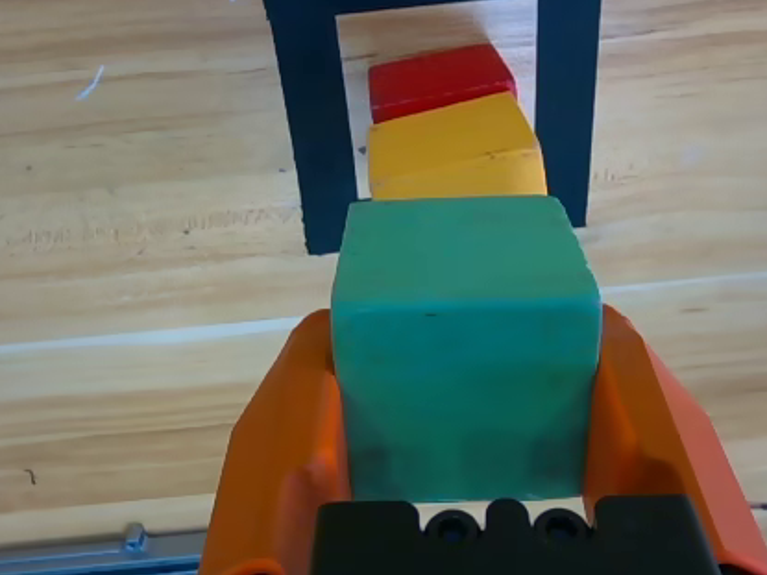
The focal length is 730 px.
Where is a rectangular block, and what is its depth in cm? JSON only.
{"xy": [464, 300], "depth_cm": 10.6}
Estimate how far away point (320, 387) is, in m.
0.108
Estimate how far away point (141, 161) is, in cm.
24.2
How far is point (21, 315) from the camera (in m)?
0.272
